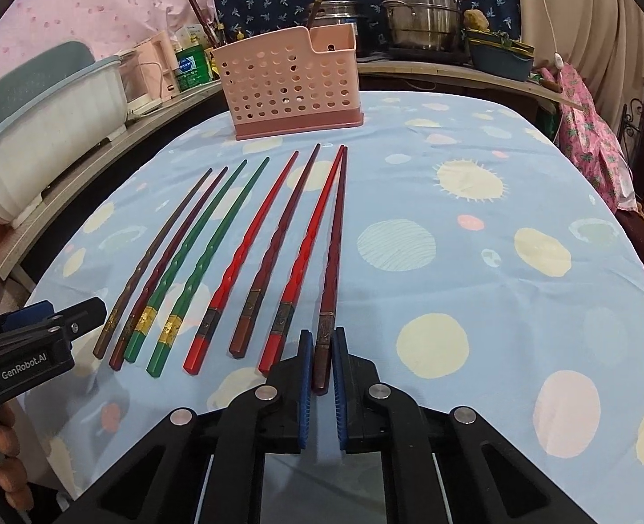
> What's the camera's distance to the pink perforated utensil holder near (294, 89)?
30.0 cm
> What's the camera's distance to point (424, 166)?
22.8 cm
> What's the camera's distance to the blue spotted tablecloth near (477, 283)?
13.6 cm
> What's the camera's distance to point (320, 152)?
27.4 cm
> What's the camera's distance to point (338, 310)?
14.1 cm
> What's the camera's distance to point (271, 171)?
26.1 cm
